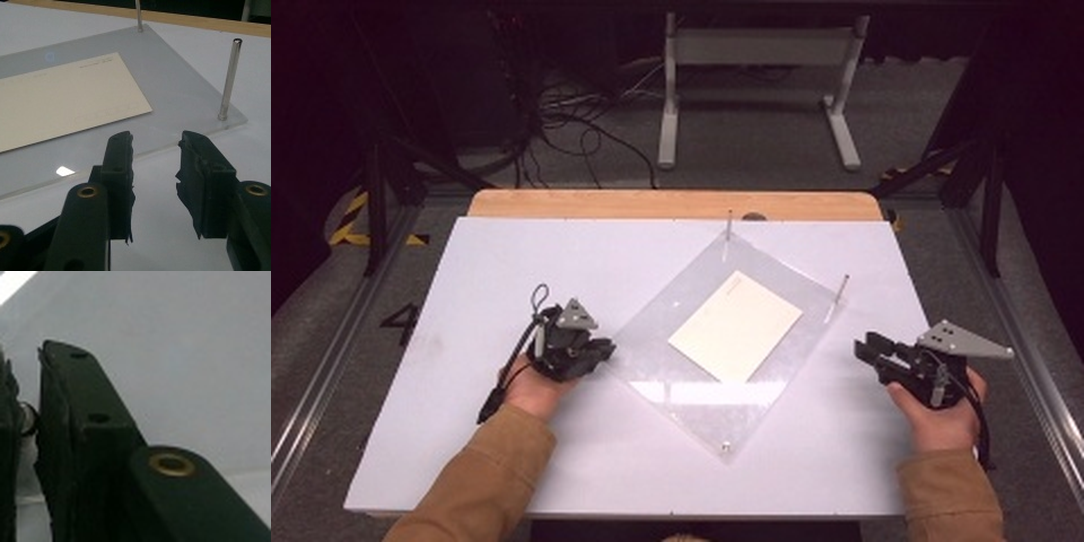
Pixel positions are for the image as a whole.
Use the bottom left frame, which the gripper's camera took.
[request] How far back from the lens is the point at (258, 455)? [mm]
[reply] I'd estimate 132mm.
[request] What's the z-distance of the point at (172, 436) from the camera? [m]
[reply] Close to 0.116m.
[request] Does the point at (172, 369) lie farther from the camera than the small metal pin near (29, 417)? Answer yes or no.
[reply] Yes
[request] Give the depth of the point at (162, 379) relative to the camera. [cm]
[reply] The point at (162, 379) sits about 12.3cm away.
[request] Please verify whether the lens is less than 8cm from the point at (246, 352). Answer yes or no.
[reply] No
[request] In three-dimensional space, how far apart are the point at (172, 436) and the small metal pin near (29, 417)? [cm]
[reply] 3.1cm or so.
